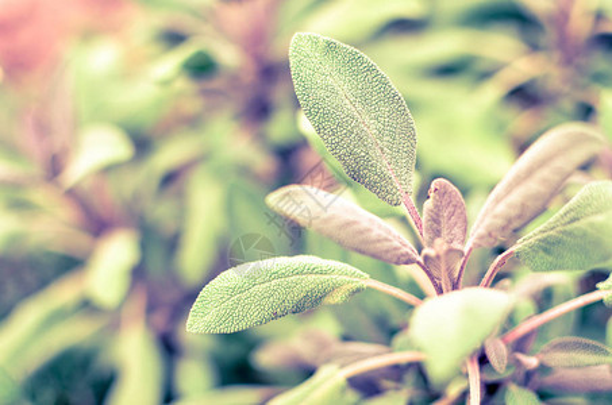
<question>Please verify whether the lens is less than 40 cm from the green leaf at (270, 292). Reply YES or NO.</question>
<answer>YES</answer>
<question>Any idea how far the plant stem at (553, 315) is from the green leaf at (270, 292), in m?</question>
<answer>Approximately 0.071 m.</answer>
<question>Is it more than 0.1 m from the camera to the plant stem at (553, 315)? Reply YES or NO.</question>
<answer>YES</answer>
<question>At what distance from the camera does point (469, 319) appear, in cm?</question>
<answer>About 15.1 cm from the camera.</answer>
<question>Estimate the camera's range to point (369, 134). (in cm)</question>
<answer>The depth is 18.6 cm.</answer>
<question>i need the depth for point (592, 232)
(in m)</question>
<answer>0.175 m.</answer>
